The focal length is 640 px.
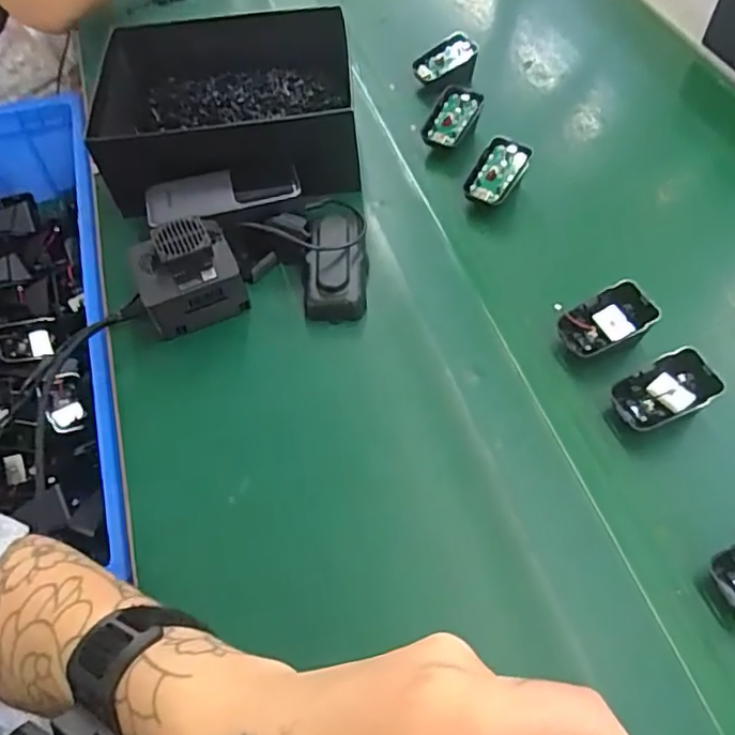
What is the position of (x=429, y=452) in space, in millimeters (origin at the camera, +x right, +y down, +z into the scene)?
(46, 62, 465)

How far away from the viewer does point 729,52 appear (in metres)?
0.726

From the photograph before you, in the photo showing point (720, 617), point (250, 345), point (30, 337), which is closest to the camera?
point (720, 617)

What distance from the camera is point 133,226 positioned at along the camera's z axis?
0.611m

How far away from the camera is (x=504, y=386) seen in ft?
1.539

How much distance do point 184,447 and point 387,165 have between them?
33.9 cm

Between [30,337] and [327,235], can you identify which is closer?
[327,235]

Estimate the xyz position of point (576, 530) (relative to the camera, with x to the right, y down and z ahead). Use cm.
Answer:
(13.8, 10.8, 41.7)

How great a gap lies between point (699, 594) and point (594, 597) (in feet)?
0.213

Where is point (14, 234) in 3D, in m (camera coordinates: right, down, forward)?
(-0.438, -0.164, 0.805)

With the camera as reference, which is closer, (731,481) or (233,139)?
(731,481)

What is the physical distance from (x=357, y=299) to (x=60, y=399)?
1.122ft

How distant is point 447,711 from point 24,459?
22.06 inches

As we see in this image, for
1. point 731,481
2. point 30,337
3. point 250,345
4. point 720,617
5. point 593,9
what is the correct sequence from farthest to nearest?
1. point 593,9
2. point 30,337
3. point 250,345
4. point 731,481
5. point 720,617

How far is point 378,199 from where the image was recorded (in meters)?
0.610

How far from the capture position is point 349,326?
0.522 meters

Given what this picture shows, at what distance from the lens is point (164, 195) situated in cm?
54.0

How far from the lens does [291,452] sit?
0.479 metres

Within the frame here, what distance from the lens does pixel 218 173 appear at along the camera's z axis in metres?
0.559

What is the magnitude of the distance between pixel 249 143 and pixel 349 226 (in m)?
0.111

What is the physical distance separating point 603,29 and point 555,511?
3.744 feet

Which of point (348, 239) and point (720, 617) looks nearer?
point (720, 617)

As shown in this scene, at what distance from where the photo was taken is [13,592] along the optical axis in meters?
0.299
